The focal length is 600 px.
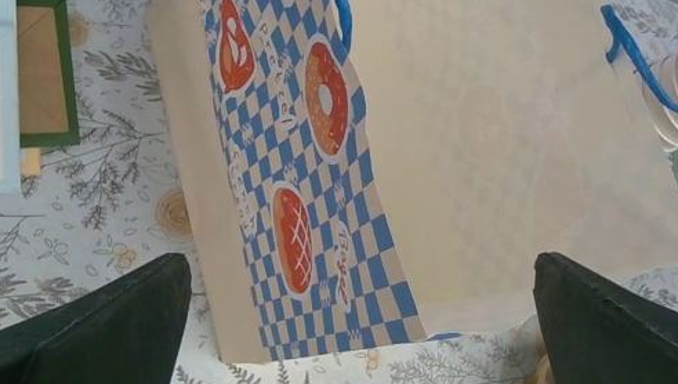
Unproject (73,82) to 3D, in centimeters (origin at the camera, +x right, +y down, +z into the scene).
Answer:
(-19.2, -8.0, 43.9)

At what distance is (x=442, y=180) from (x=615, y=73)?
161 millimetres

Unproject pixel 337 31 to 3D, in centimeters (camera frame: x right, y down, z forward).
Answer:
(0.0, -5.7, 21.0)

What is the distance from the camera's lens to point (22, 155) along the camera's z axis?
0.410m

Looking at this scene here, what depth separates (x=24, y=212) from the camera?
1.327 ft

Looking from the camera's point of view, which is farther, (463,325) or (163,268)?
(463,325)

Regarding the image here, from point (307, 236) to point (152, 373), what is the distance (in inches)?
5.82

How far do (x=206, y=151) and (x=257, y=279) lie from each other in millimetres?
113

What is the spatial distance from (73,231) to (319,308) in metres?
0.226

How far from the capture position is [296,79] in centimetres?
25.5

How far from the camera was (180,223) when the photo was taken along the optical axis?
0.448 m

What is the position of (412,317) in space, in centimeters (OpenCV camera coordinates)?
(2.5, 4.2, 19.8)

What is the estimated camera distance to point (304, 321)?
0.288m

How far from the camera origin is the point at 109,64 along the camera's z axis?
453mm

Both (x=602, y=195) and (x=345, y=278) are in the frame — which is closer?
(x=345, y=278)

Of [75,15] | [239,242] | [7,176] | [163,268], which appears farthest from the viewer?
[75,15]

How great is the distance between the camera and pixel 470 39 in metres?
0.369

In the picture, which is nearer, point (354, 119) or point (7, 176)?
point (354, 119)

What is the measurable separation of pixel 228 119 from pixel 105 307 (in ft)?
0.792

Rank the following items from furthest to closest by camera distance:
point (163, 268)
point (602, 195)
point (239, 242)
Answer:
point (239, 242), point (602, 195), point (163, 268)

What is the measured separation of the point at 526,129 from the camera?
0.344 m

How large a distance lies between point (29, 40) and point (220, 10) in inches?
6.86

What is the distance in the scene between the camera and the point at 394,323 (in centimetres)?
21.1
